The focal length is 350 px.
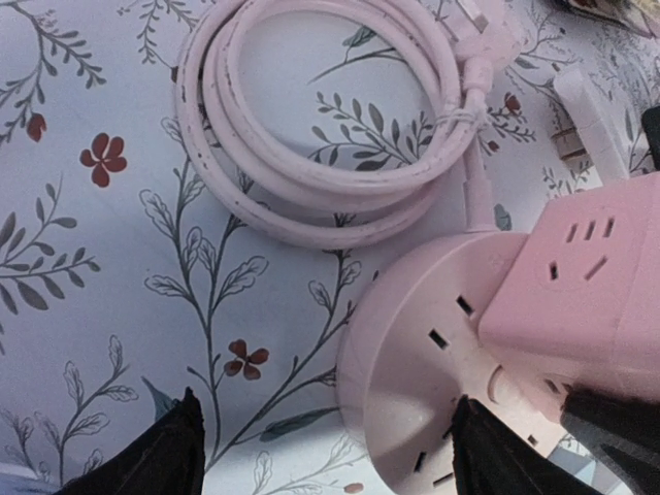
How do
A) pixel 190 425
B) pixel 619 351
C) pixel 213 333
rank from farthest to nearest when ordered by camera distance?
pixel 213 333
pixel 190 425
pixel 619 351

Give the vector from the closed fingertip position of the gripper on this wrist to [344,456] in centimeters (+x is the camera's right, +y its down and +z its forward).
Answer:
(0.6, 2.7, 2.0)

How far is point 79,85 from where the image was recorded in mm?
92

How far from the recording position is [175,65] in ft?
0.335

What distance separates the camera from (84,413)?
0.088 metres

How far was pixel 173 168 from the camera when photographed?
102 mm

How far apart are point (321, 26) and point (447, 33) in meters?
0.049

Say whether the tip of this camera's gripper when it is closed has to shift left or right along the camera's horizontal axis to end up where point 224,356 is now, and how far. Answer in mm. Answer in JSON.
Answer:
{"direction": "left", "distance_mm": 33}

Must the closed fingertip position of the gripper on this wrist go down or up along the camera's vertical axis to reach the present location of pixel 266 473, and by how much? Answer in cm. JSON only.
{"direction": "down", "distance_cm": 3.0}

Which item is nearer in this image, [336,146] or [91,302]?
[91,302]

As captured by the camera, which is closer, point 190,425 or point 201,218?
point 190,425

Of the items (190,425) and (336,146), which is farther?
(336,146)

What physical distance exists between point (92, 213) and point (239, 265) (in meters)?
0.051

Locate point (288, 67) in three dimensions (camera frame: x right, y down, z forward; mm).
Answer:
(-14, -62, 114)

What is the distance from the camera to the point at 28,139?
0.086 m

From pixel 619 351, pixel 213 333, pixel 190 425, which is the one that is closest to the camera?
pixel 619 351

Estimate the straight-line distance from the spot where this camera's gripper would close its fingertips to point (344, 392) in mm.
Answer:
11

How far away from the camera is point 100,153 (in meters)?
0.094

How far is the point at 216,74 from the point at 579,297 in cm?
11.9

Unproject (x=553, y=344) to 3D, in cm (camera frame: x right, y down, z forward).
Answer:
(5.0, 2.3, 6.5)

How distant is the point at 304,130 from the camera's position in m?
0.115

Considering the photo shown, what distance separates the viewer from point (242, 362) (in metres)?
0.106

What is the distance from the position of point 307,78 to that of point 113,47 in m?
0.072

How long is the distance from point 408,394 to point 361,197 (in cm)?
6.1

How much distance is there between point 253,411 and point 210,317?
1.37 inches

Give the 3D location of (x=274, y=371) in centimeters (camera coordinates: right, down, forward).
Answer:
(-1.7, 4.2, 10.8)

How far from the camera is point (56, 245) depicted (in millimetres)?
89
